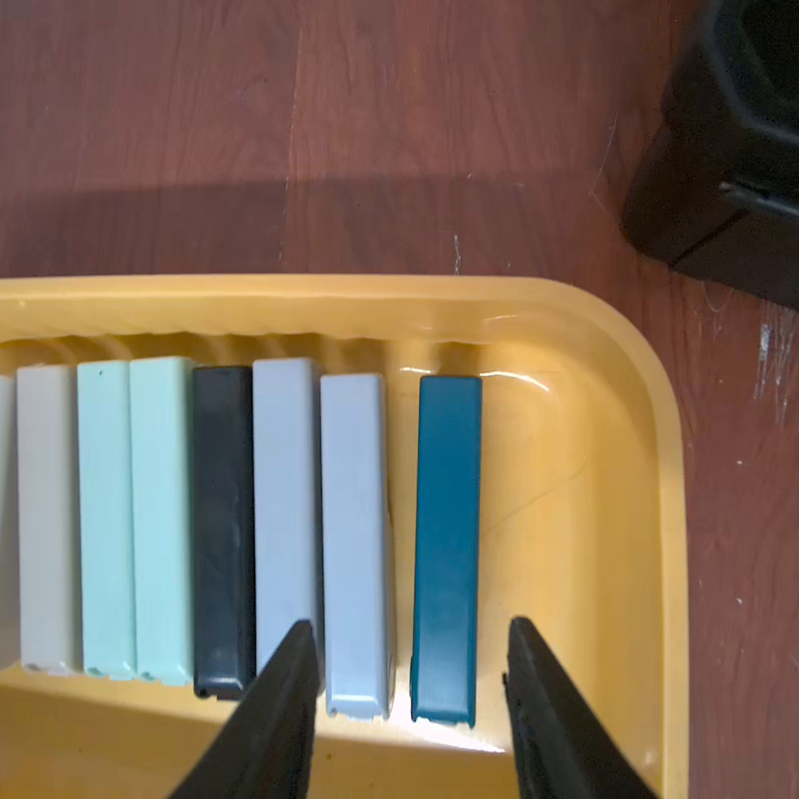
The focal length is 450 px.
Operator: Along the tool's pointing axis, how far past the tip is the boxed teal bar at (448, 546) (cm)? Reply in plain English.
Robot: The along-axis distance from the fingertips to the boxed teal bar at (448, 546) works out to 8.2 cm.
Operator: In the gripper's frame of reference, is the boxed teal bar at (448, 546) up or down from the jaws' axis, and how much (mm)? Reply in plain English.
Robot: For the arm to point straight at the boxed teal bar at (448, 546), its up/down shift in the end effector's frame is 53 mm down.
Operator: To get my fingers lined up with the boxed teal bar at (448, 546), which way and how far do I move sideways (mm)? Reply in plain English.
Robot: Centering the tool tip on the boxed teal bar at (448, 546) calls for a sideways translation of 11 mm to the right.
